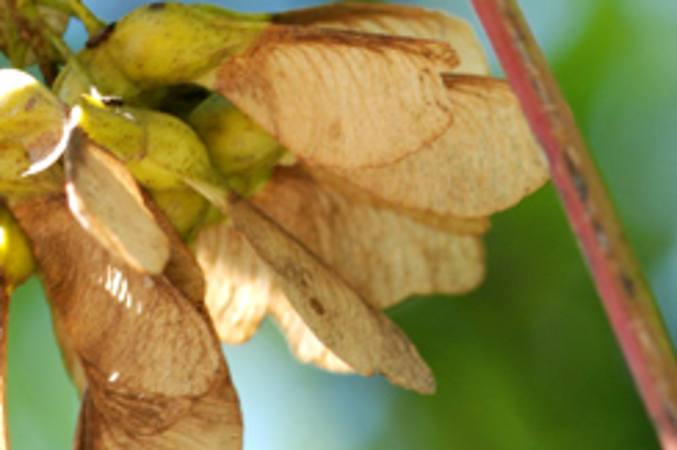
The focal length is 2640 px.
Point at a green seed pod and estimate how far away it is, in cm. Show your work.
Position in the image: (172, 42)
Opposite edges: (84, 56), (266, 26)
Size in pixels = sqrt((266 - 84)^2 + (56 - 26)^2) = 184 px
Physical size: about 1.6 cm
Depth = focal length * physical size / size in pixels = 2640 * 1.6 / 184 = 23.0 cm
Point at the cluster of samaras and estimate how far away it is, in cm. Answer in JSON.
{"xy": [158, 95], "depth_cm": 23.0}
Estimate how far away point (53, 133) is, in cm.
21.3
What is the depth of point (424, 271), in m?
0.244
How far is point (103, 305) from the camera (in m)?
0.218
